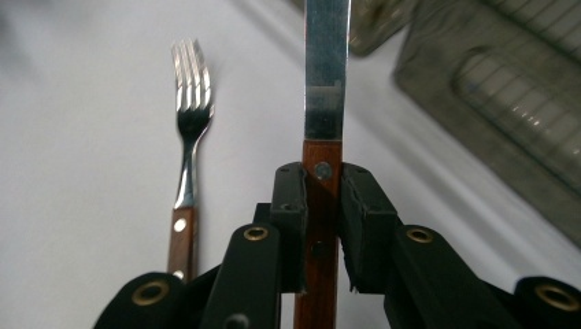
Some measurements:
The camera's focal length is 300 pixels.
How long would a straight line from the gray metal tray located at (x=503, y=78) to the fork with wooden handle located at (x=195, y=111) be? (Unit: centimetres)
16.2
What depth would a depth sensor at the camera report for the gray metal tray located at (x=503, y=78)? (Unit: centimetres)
11.5
